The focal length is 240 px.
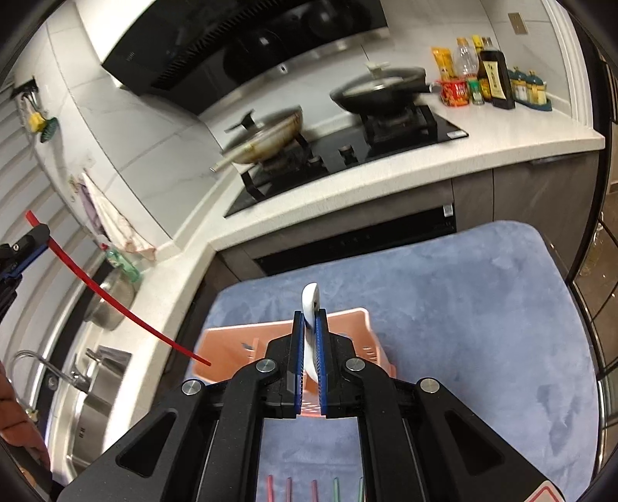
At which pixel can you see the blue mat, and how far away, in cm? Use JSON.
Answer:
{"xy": [483, 309], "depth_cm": 25.1}

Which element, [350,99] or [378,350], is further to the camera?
[350,99]

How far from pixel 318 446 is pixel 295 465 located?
0.042m

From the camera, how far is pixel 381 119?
63.1cm

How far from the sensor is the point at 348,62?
2.292 feet

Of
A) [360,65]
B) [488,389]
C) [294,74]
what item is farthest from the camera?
[294,74]

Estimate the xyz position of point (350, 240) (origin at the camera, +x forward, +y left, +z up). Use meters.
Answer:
(0.622, -0.105, 0.049)

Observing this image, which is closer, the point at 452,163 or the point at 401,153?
the point at 452,163

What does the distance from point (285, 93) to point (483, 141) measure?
785 millimetres

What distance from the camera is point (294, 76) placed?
30.25 inches

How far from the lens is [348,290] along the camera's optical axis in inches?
15.11

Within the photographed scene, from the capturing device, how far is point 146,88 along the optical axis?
53.5cm

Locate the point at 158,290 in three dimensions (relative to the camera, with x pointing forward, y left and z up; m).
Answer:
(0.610, 0.454, -0.092)

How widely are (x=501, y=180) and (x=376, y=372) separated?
0.608 m

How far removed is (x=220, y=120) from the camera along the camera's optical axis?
36.39 inches

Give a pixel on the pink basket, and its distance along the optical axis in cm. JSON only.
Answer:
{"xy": [240, 344], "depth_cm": 25.9}

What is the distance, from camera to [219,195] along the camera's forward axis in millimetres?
940

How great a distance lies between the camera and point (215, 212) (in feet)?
2.680

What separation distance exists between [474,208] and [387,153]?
267mm

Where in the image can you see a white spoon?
(310, 297)
